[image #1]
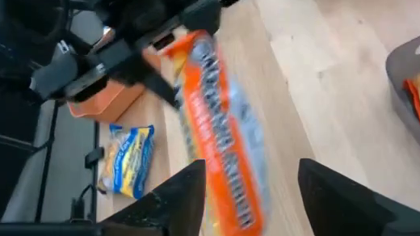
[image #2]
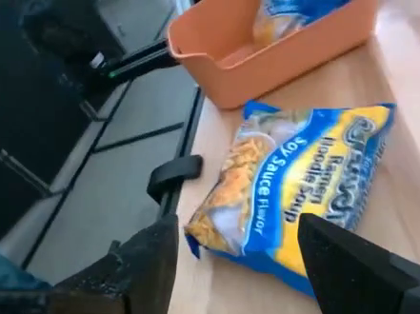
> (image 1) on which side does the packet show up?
left
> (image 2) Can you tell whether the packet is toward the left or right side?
right
